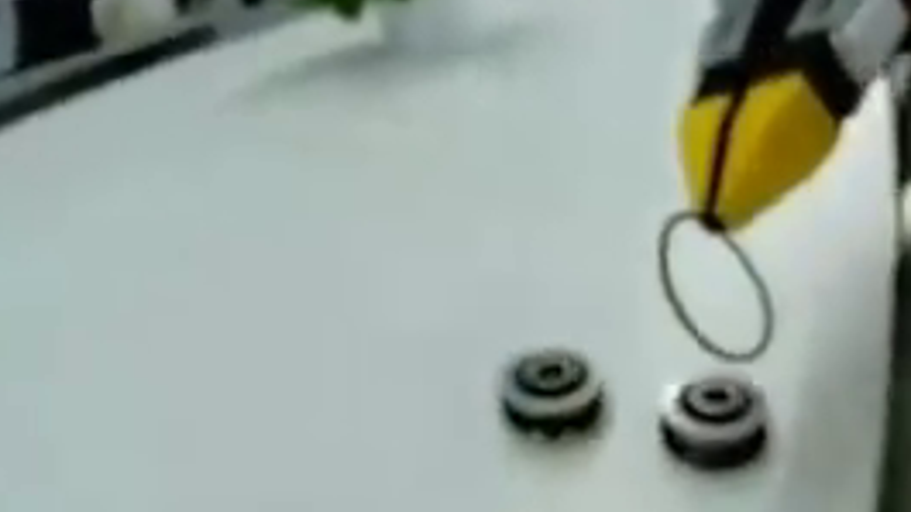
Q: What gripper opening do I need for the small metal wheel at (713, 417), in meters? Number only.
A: 0.040
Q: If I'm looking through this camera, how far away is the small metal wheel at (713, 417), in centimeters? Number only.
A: 26.2
